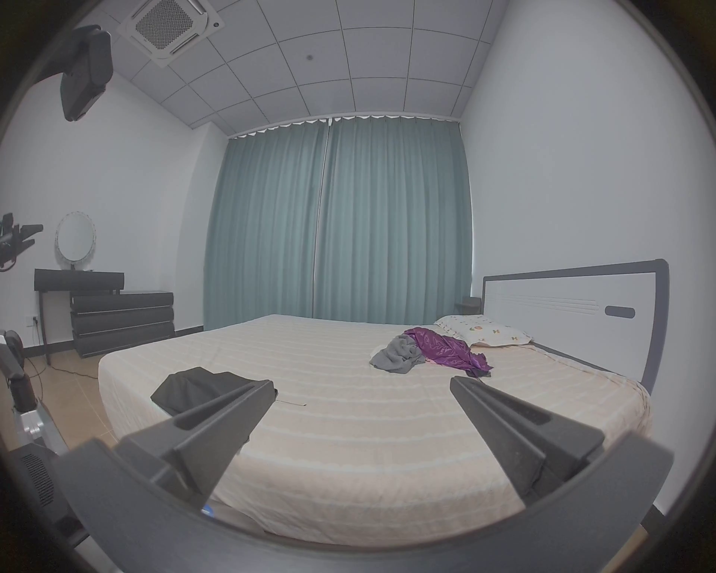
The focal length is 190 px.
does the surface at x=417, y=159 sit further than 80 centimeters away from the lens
yep
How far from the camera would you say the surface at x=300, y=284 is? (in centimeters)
The depth is 207.8 centimeters.
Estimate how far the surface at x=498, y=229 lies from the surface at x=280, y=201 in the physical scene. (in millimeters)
approx 2296 millimeters
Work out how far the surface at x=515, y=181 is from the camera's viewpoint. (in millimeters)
Depth: 1074 millimeters.
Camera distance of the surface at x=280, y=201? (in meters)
That's 2.112 meters.
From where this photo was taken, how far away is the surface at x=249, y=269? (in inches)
About 84.7 inches.
